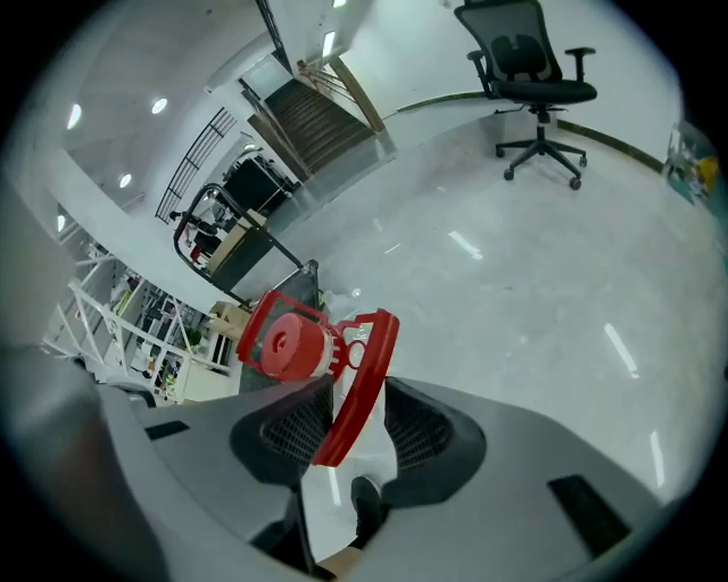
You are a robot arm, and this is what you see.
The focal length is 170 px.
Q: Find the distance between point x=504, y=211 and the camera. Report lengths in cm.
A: Approximately 63.5cm.
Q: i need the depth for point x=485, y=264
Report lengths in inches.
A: Approximately 23.4in.
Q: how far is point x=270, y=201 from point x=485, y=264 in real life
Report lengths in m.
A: Approximately 2.828m.
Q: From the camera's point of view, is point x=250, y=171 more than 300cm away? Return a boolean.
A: False
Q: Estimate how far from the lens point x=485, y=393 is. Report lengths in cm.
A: Approximately 40.4cm.
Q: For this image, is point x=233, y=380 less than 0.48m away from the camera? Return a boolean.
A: False
